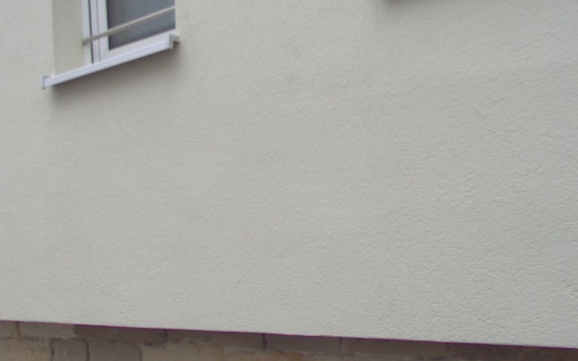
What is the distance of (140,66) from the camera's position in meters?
2.96

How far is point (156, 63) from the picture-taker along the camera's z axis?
2909 millimetres

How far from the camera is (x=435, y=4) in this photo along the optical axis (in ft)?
7.38

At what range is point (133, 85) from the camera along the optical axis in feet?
9.77

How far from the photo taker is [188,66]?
280cm

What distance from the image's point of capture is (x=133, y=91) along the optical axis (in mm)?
2964
